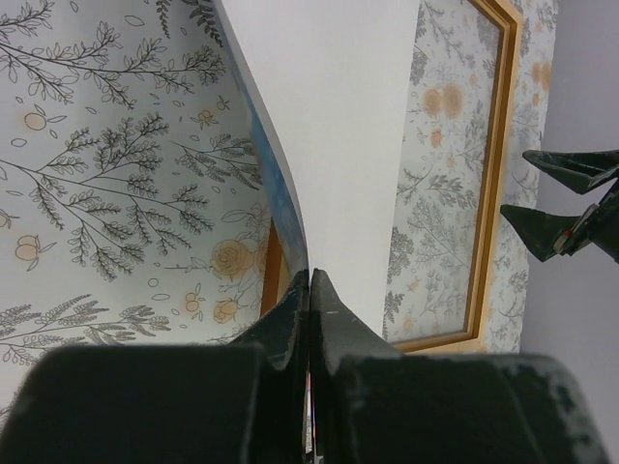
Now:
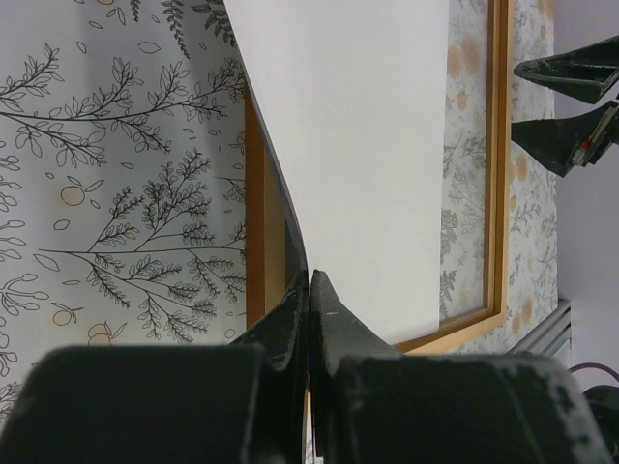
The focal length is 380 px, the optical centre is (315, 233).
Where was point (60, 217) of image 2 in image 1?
[19, 135]
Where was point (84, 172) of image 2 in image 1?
[51, 105]
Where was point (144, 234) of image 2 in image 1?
[92, 171]
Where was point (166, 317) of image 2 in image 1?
[95, 249]
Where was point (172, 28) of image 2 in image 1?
[159, 10]
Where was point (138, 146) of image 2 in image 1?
[105, 97]
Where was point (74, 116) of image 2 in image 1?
[54, 58]
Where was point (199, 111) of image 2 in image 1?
[168, 83]
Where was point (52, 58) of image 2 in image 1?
[46, 9]
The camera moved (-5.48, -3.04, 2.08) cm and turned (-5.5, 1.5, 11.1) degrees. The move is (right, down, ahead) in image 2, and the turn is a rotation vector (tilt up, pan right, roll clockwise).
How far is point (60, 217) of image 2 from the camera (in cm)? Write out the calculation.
Match in image 1: (19, 135)
Lens distortion: small
Corrected for the turn = (19, 135) rotated by (5.5, -1.5, -11.1) degrees = (-22, 156)
Parallax in x = -22 - 60 = -82 px
Pixels from centre = -22 - 315 = -337 px
Depth = (focal length · move right - pixels from centre · move ahead) / parallax = (380 · (-5.48) - (-337) · 2.08) / (-82) = (-2082.4 - (-700.96)) / (-82) = -1381.44 / (-82) = 16.8 cm
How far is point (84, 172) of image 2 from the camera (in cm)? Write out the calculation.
Match in image 1: (51, 105)
Lens distortion: small
Corrected for the turn = (51, 105) rotated by (5.5, -1.5, -11.1) degrees = (3, 118)
Parallax in x = 3 - 84 = -81 px
Pixels from centre = 3 - 315 = -312 px
Depth = (focal length · move right - pixels from centre · move ahead) / parallax = (380 · (-5.48) - (-312) · 2.08) / (-81) = (-2082.4 - (-648.96)) / (-81) = -1433.44 / (-81) = 17.7 cm
